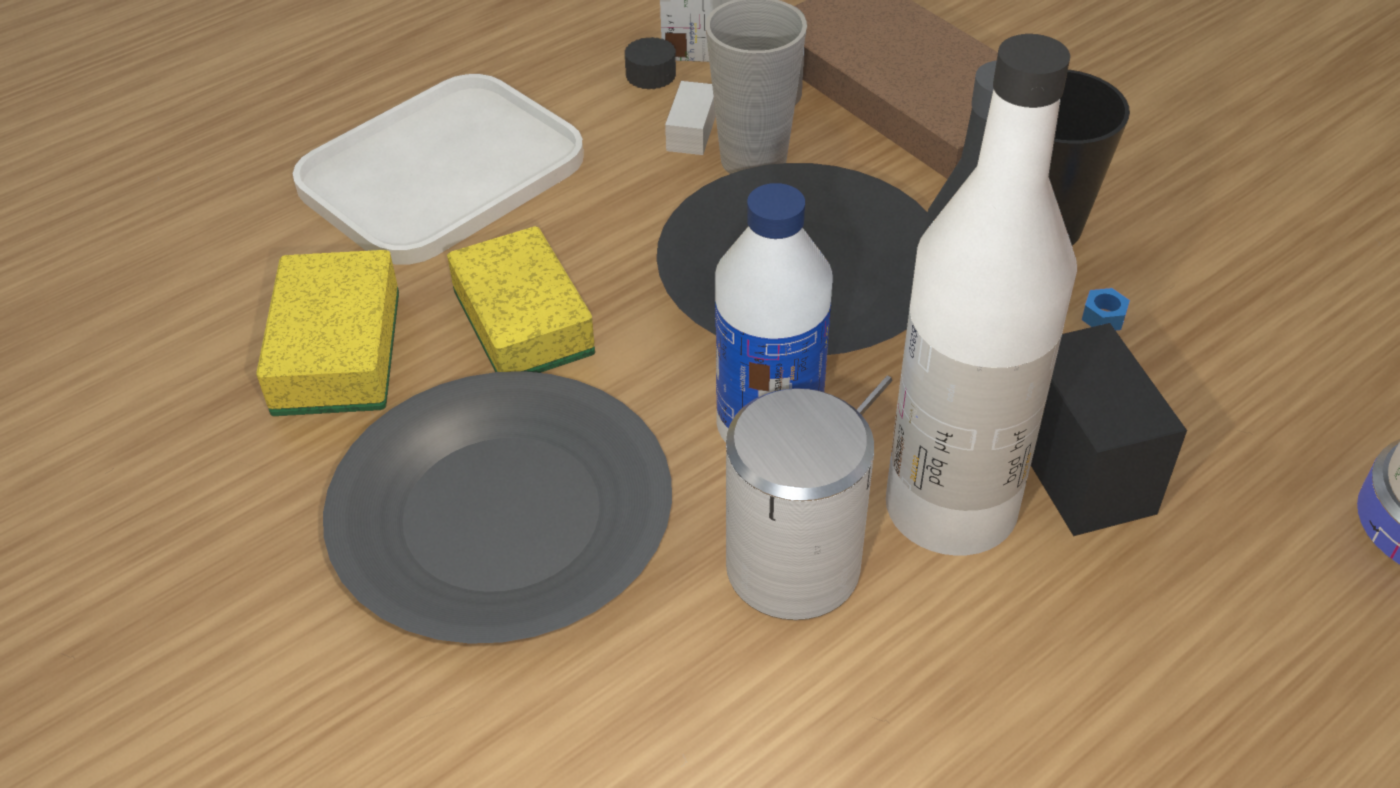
direct distance the sponge at (329, 333)–the cup at (754, 79) = 0.325 meters
the cup at (754, 79) camera distance = 0.954 meters
depth at the nut at (1106, 303) = 0.926 meters
farthest of the cap at (650, 63) and the sponge at (329, 333) = the cap
